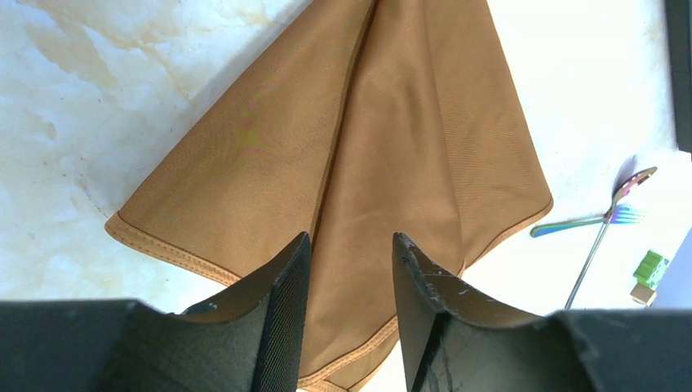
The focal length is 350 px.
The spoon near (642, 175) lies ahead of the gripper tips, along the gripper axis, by 19.7 cm.
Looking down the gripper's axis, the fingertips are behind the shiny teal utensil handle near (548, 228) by 12.9 cm.
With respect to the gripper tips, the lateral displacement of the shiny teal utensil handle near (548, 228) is 20.5 cm to the right.
